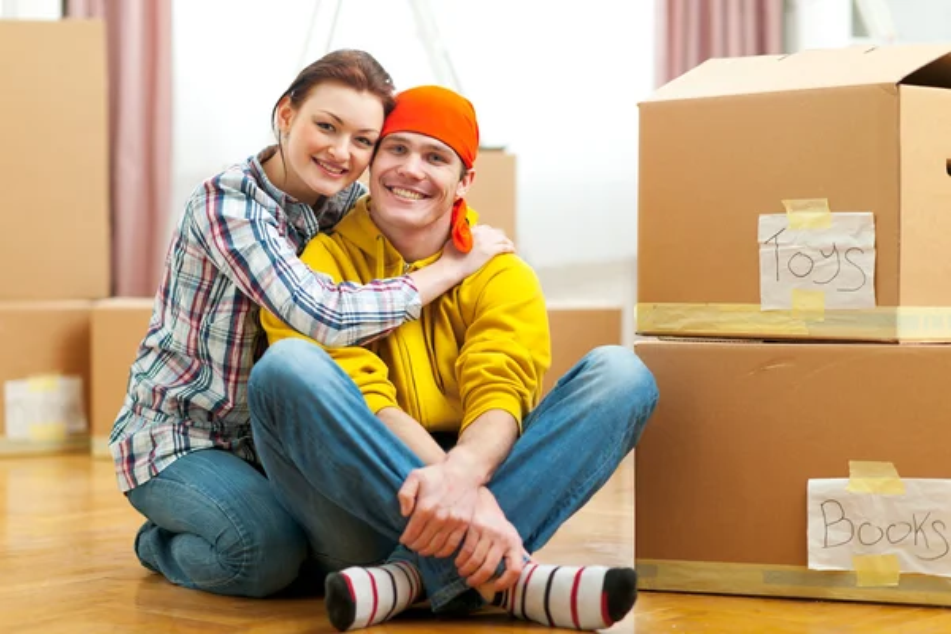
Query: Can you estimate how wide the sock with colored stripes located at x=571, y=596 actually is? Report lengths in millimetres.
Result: 94 mm
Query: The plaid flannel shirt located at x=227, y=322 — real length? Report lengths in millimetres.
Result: 638 mm
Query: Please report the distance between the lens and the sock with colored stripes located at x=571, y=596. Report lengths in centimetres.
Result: 302.6 cm
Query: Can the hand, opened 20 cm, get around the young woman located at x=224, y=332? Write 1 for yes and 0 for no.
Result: 0
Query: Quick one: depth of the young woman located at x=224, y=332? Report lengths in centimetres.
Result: 333.5 cm
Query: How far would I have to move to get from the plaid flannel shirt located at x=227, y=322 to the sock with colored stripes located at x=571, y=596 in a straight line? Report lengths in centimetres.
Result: 76.3 cm
